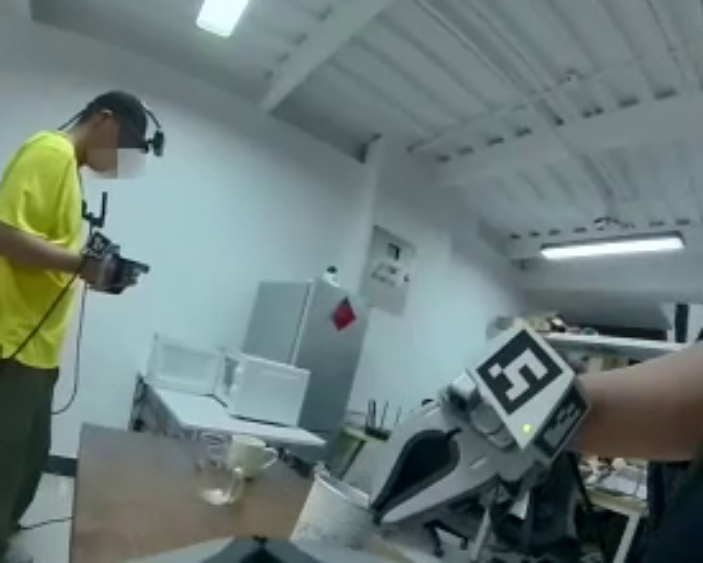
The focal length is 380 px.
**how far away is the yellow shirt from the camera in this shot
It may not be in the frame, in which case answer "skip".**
Approx. 0.78 m.

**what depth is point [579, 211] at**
Approx. 3.45 m.

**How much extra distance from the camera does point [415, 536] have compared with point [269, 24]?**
Approx. 0.35 m.

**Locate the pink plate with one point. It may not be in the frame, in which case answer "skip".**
skip

